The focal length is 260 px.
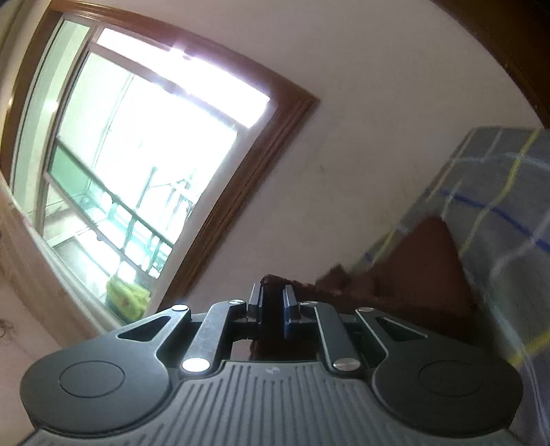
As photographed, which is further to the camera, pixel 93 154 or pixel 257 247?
pixel 93 154

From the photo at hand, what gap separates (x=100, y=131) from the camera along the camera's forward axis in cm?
95.1

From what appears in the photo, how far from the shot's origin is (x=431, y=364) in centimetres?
5.2

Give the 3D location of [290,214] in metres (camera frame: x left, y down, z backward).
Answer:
(-0.033, -0.058, -0.650)

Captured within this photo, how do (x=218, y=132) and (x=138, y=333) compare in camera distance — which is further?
(x=218, y=132)

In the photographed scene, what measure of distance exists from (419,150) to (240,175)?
1.536 feet

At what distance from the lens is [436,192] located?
49.8 cm

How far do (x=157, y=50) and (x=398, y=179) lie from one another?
85.5 centimetres

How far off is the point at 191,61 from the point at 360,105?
0.501m

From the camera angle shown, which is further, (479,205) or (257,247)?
(257,247)

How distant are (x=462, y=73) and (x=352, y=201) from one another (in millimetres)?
512

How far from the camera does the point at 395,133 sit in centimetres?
55.2

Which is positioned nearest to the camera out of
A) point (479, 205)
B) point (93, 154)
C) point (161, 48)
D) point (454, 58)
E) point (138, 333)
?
point (138, 333)

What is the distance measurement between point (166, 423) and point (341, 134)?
24.92 inches

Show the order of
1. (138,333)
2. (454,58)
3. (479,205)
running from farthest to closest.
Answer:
(454,58) → (479,205) → (138,333)

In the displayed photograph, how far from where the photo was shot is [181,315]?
0.274 feet

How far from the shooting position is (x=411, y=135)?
54.6 cm

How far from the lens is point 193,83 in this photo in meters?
0.635

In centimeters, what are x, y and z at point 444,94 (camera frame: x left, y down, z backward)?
(-43.9, -37.8, -49.4)

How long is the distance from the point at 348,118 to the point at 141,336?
0.624 m

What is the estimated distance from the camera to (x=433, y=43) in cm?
44.8

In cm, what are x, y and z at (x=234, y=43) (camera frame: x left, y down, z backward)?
(11.5, -51.3, -52.8)

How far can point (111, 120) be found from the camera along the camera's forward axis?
90.2 cm
